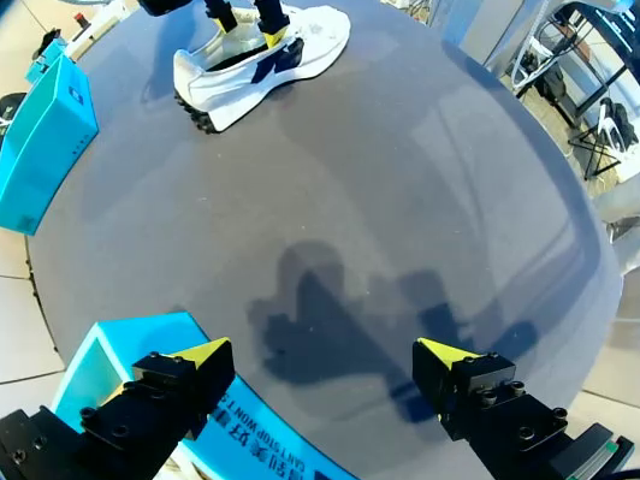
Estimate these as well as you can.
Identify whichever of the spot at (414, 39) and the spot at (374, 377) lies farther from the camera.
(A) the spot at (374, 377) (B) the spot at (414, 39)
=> B
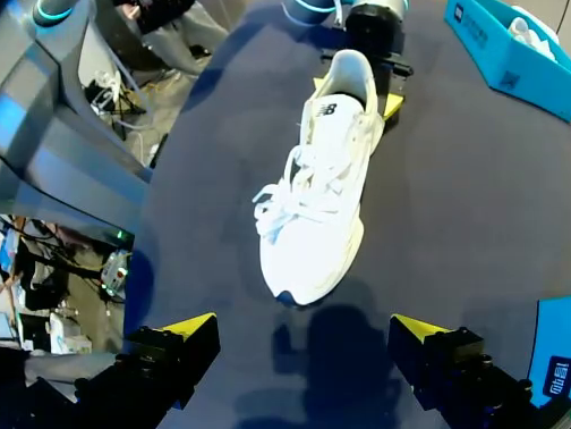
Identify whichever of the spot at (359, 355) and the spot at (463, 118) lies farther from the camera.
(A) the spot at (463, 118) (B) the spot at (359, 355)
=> A
